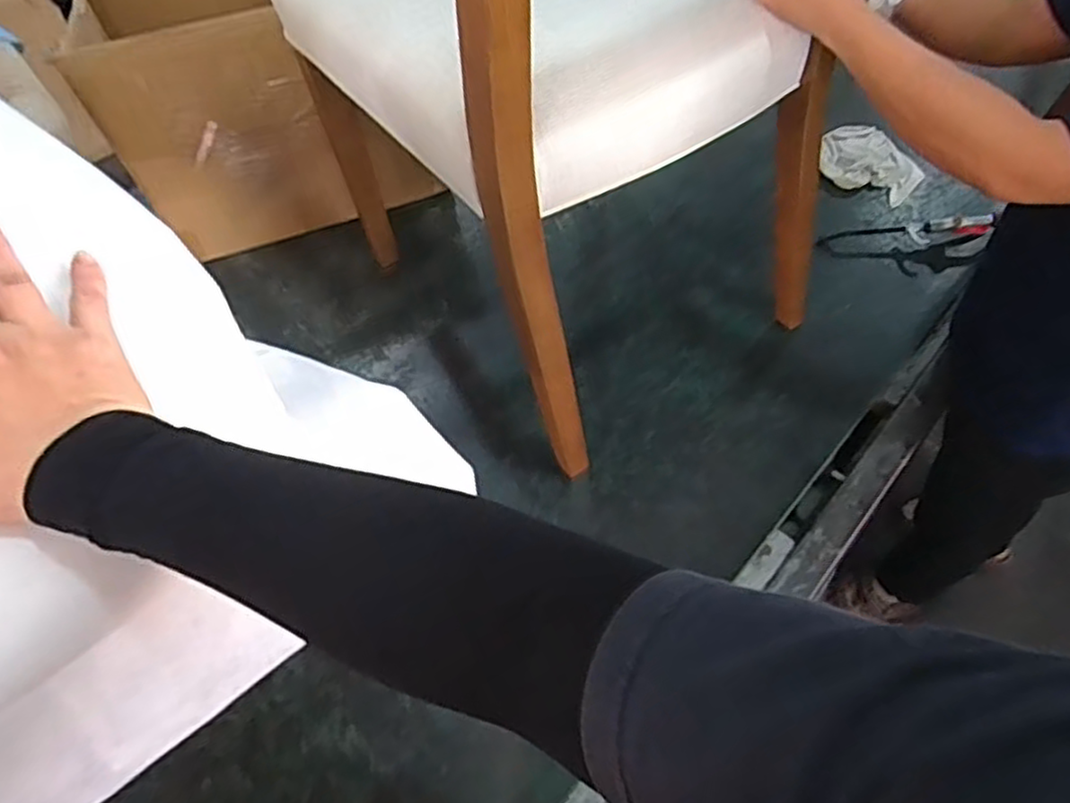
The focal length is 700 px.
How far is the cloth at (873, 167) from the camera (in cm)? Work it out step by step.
Edges: (827, 131), (905, 200)
True size ≈ 19.5 cm
Size in pixels = √((905 − 827)² + (200 − 131)²) = 104 px
Depth = focal length × true size ÷ size in pixels = 700 × 19.5 ÷ 104 = 131.2 cm
